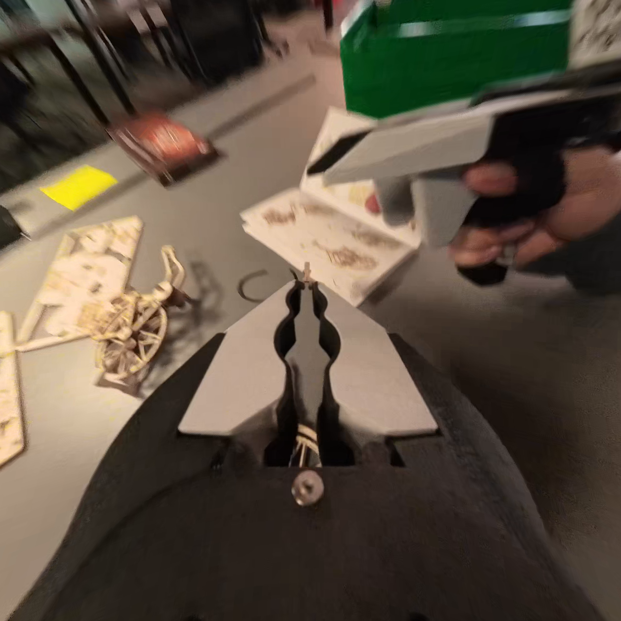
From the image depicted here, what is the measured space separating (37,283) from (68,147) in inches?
111.72

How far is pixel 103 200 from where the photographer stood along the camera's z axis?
37.0cm

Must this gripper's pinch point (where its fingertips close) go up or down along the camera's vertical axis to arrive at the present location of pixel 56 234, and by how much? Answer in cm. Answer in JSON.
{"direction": "up", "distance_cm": 8.3}

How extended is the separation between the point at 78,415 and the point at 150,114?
0.514 metres

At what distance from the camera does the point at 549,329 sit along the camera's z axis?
19.0 cm

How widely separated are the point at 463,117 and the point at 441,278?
14.5 cm

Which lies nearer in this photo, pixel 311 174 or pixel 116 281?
pixel 311 174

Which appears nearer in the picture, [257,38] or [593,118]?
[593,118]

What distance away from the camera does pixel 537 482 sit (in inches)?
5.67

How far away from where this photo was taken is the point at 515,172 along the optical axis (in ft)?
0.370

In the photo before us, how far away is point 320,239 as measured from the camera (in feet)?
0.830

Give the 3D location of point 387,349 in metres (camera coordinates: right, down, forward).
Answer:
(0.026, 0.013, 0.089)

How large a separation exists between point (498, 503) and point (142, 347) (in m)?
0.227

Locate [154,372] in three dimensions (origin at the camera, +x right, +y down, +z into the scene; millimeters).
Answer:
(-127, 51, 212)

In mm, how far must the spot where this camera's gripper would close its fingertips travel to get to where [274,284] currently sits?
101

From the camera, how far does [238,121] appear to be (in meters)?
0.456

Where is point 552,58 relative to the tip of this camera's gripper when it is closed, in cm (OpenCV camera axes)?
(24.3, -23.8, 11.0)

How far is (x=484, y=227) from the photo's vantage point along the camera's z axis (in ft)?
0.494

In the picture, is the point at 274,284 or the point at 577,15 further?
the point at 274,284

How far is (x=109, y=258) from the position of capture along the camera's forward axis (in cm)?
29.5

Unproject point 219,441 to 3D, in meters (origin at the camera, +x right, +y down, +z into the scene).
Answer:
(-0.022, 0.031, 0.062)

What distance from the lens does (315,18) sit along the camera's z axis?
3.563 meters

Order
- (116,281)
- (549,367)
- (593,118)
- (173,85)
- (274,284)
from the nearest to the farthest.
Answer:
1. (593,118)
2. (549,367)
3. (274,284)
4. (116,281)
5. (173,85)

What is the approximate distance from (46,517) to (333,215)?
0.321 m

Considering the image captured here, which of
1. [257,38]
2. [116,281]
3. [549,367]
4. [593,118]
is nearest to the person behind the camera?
[593,118]

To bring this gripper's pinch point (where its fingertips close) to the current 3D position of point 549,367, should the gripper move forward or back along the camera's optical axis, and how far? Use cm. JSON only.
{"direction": "forward", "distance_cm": 2.3}

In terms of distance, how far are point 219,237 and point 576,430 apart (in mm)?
334
